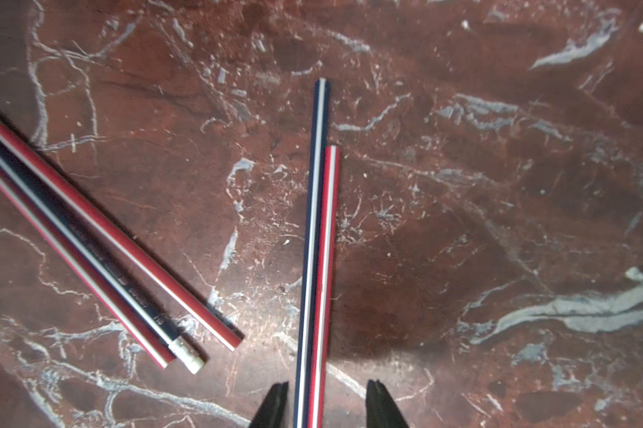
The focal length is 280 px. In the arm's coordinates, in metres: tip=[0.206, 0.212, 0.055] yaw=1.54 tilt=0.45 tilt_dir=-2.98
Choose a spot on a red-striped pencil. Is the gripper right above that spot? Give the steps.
Red-striped pencil: at (334, 155)
Spot straight below the gripper: (336, 343)
Offset right in the image ≈ -0.001 m
Offset up in the image ≈ 0.088 m
Image right, in the arm's axes = (cos(yaw), sin(yaw)) = (cos(1.54), sin(1.54)) = (0.031, 1.000)
Image up, in the arm's axes = (-sin(yaw), cos(yaw)) = (-1.000, 0.031)
Move = offset right × image right + offset up × image up = -0.001 × (0.031, 1.000) + 0.088 × (-1.000, 0.031) = (-0.088, 0.002) m
Goal = tip + move = (0.206, 0.212) + (-0.088, 0.002) = (0.118, 0.214) m
Length of the move = √((-0.088)² + 0.002²) = 0.088 m
Lined up (within 0.02 m)? 0.088 ≥ 0.02, so no
